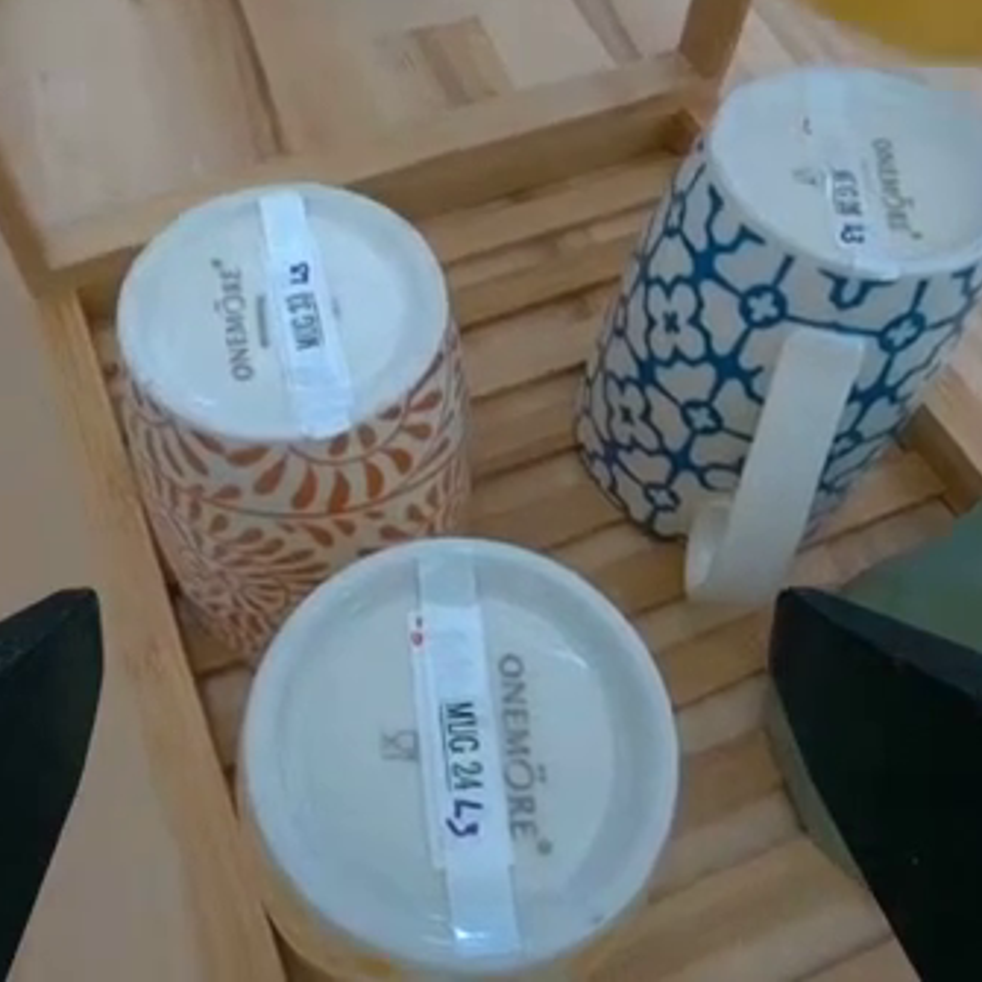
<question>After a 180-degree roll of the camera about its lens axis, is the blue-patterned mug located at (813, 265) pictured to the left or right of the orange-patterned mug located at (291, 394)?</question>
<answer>left</answer>
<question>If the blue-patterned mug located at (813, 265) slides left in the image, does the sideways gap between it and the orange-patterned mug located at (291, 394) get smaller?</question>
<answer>yes</answer>
